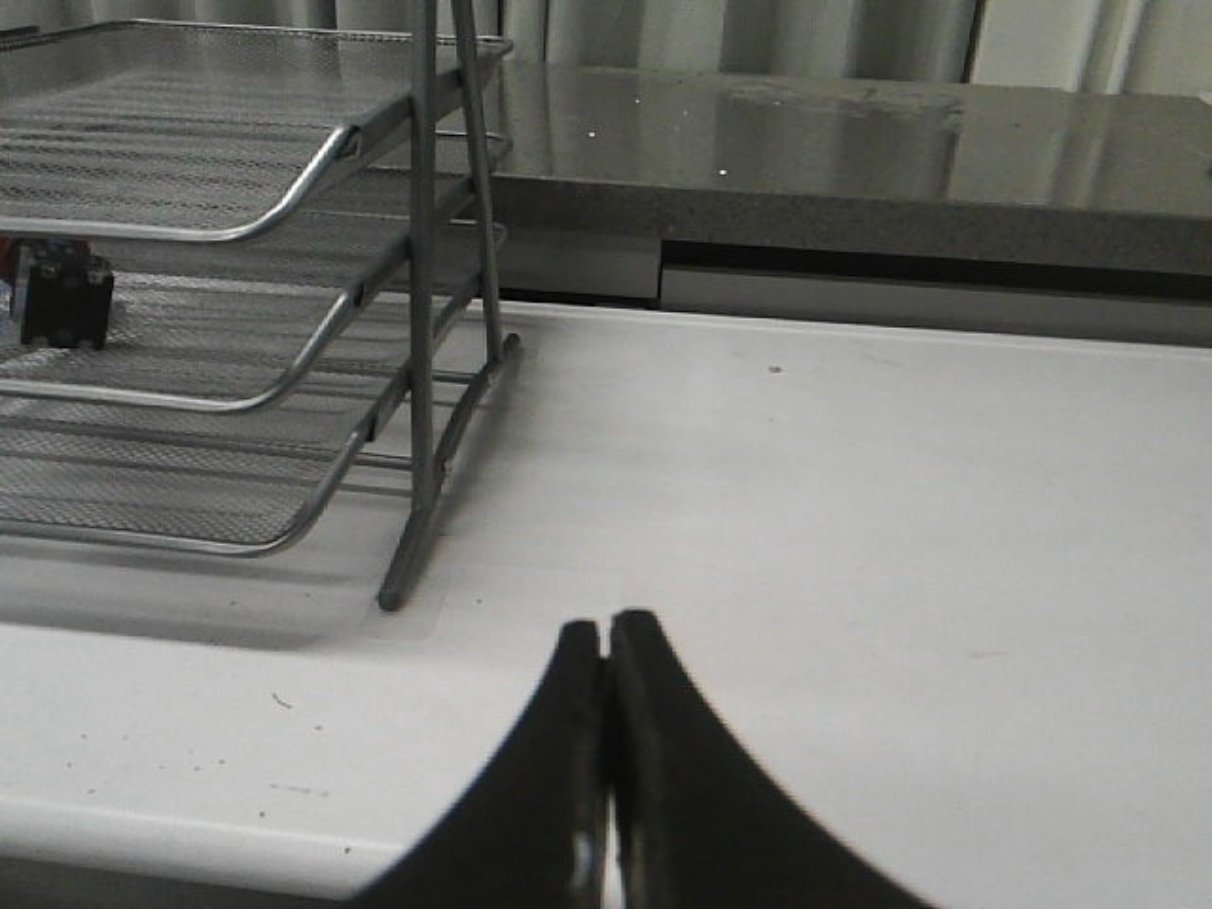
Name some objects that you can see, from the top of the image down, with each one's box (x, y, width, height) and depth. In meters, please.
1. metal mesh tray rack: [0, 21, 415, 221], 0.448 m
2. black plastic part: [13, 241, 101, 109], 0.356 m

